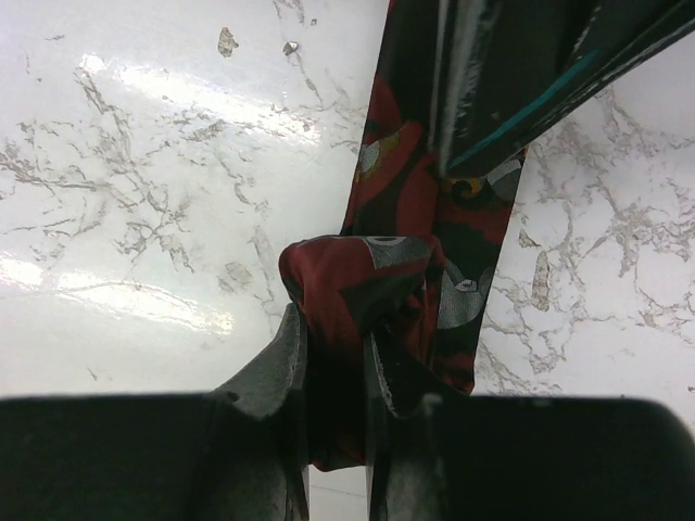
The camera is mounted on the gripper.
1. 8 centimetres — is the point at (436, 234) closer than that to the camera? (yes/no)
No
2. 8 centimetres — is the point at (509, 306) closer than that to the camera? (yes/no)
No
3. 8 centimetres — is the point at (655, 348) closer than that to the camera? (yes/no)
No
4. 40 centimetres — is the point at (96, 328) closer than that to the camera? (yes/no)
Yes
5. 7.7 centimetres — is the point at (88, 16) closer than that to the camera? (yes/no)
No
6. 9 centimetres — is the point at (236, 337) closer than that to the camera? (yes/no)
No
